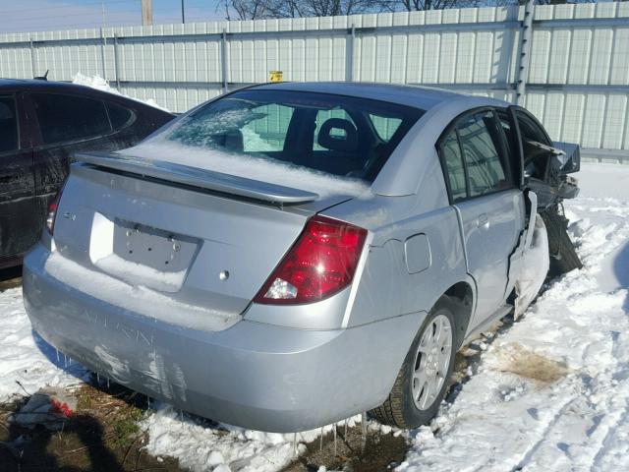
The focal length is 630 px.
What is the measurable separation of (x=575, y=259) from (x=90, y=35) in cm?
1415

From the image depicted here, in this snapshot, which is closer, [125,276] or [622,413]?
[125,276]

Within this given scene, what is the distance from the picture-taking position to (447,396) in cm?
338

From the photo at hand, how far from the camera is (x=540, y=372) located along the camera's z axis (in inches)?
145

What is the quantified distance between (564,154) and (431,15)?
6964mm

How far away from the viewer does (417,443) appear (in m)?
2.88

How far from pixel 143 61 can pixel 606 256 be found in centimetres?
1250

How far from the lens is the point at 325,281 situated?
2.27 m

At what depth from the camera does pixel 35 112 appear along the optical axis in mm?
4793

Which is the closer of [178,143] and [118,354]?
[118,354]

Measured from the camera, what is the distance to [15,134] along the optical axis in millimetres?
4641

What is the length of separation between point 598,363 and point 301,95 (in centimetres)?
237

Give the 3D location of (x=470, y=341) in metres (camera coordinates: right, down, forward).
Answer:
(0.95, 0.64, 3.82)

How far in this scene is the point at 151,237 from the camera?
2.55 m

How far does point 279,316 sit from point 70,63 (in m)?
16.5

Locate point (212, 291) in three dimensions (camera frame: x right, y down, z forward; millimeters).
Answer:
(-377, 206, 2332)

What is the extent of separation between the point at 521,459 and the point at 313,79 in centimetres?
1108

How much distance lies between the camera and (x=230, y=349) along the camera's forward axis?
2.22m

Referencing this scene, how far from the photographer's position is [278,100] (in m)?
3.44

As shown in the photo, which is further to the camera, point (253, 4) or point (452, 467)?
point (253, 4)

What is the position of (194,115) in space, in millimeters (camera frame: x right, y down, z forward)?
(-688, -688, 3600)

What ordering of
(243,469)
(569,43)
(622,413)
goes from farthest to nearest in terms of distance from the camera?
1. (569,43)
2. (622,413)
3. (243,469)

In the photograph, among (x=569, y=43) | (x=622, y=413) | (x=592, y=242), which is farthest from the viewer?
(x=569, y=43)
